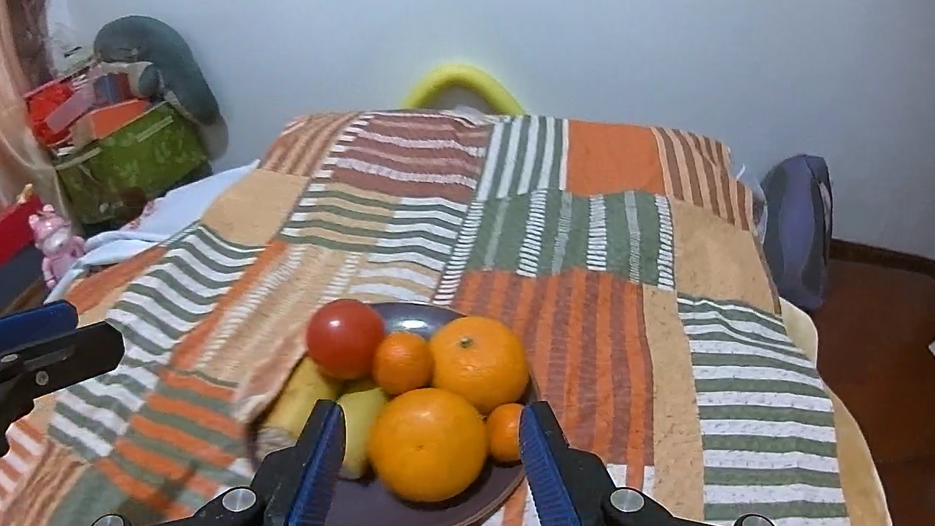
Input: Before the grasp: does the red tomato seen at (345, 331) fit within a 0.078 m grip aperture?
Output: Yes
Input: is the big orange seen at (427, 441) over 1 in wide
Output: Yes
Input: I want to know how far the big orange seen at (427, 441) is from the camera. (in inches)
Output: Approximately 8.9 in
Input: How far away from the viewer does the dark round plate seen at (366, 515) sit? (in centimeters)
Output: Approximately 23.6 cm
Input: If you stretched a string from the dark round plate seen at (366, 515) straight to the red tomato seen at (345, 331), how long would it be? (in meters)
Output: Approximately 0.106 m
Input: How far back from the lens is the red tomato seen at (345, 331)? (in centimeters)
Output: Approximately 25.6 cm
